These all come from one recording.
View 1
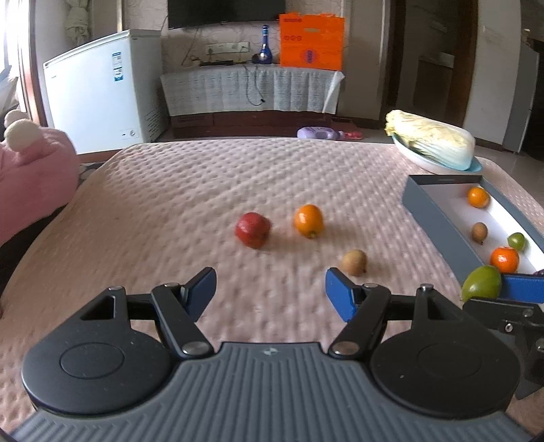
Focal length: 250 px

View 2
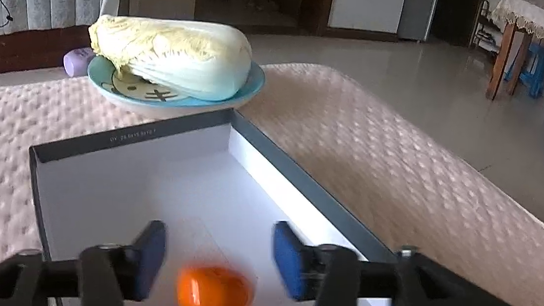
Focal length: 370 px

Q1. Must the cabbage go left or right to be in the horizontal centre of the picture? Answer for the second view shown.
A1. right

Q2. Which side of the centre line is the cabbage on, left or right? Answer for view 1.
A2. right

